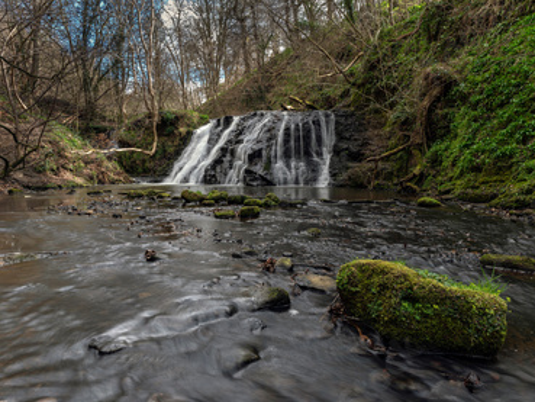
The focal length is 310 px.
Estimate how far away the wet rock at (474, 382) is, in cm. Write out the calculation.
Edge pixels: (467, 373), (477, 390)
Actual size: about 13.9 cm
Apparent size = sqrt((477 - 467)^2 + (390 - 373)^2) = 20 px
Distance from the camera = focal length * actual size / apparent size = 310 * 13.9 / 20 = 215.4 cm
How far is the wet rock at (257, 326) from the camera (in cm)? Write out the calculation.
Edge pixels: (246, 325), (267, 325)
Actual size: about 19.2 cm
Apparent size = 267 - 246 = 21 px
Distance from the camera = focal length * actual size / apparent size = 310 * 19.2 / 21 = 283.4 cm
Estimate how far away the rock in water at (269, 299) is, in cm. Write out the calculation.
Edge pixels: (253, 302), (291, 302)
Actual size: about 39.0 cm
Apparent size = 291 - 253 = 38 px
Distance from the camera = focal length * actual size / apparent size = 310 * 39.0 / 38 = 318.2 cm
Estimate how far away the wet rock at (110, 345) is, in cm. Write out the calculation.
Edge pixels: (87, 345), (128, 345)
Actual size: about 31.9 cm
Apparent size = 128 - 87 = 41 px
Distance from the camera = focal length * actual size / apparent size = 310 * 31.9 / 41 = 241.2 cm
